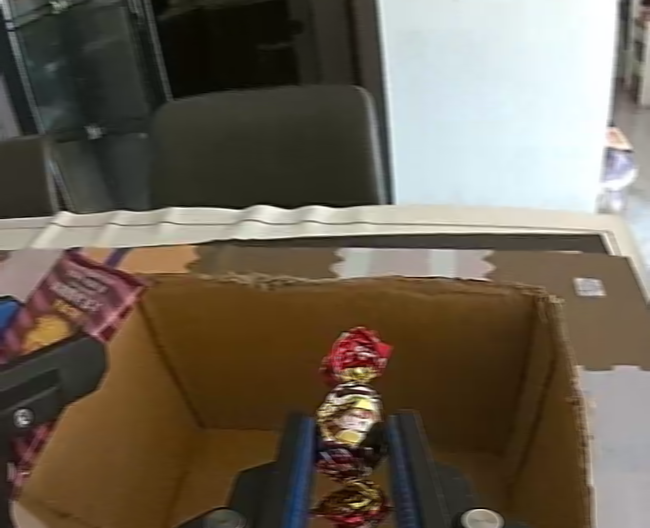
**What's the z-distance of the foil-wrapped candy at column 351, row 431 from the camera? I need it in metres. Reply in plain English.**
I'd say 0.115 metres.

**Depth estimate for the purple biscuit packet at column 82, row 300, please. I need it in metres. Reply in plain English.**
About 0.151 metres.

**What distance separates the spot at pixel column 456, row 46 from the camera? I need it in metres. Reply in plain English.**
Maybe 1.146 metres.

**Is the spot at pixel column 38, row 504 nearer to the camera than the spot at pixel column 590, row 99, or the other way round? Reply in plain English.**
The spot at pixel column 38, row 504 sits closer.

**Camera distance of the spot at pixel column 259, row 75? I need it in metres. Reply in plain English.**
Roughly 3.327 metres.

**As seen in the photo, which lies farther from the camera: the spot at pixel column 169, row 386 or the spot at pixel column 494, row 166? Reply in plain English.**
The farther one is the spot at pixel column 494, row 166.

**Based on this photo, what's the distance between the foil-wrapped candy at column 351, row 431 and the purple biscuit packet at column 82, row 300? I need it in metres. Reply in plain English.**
It's about 0.097 metres.

